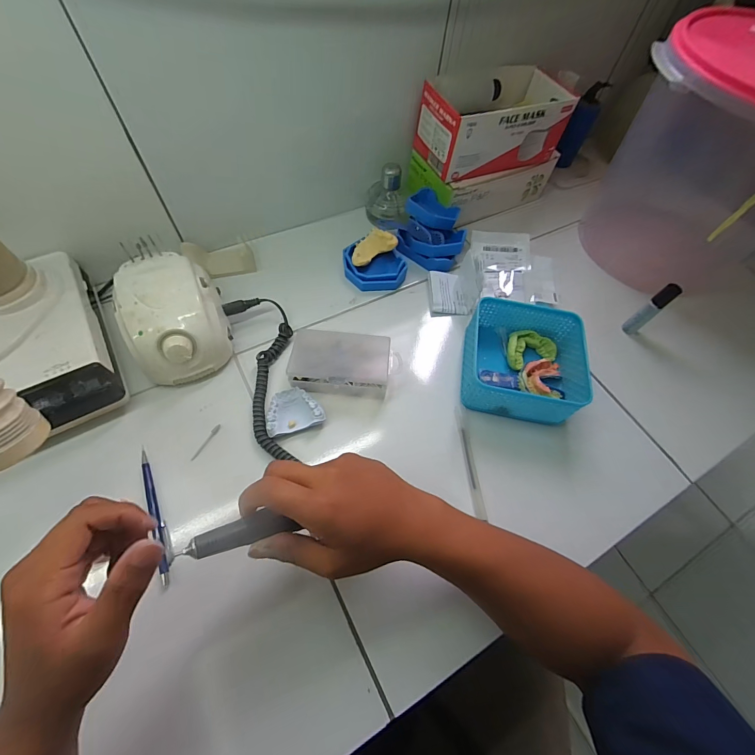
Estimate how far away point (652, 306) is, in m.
0.465
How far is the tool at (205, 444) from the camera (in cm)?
39.4
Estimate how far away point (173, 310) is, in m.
0.376
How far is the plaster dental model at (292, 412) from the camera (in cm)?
40.6
